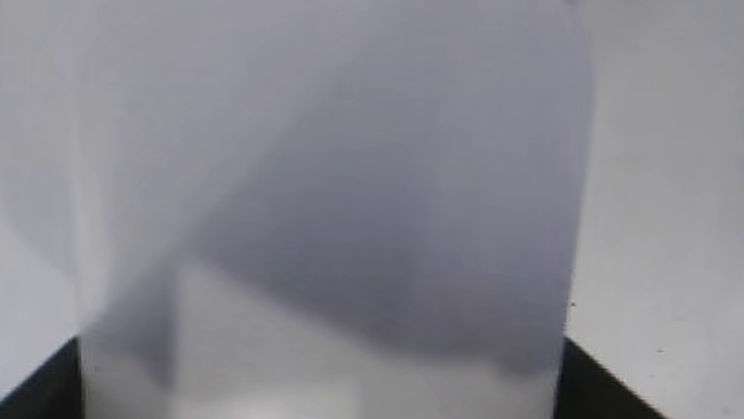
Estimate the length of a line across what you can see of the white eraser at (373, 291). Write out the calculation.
Real size ≈ 6.0 cm
Endpoints: (98, 290), (569, 293)
Size in pixels = √((569 - 98)² + (293 - 290)²) = 471 px
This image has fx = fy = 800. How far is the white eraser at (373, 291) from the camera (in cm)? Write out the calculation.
Depth = focal length × real size / size in pixels = 800 × 6.0 / 471 = 10.2 cm
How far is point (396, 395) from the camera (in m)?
0.10
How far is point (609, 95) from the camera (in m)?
0.18
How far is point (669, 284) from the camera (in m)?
0.20
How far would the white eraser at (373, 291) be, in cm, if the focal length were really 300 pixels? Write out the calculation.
Depth = focal length × real size / size in pixels = 300 × 6.0 / 471 = 3.8 cm
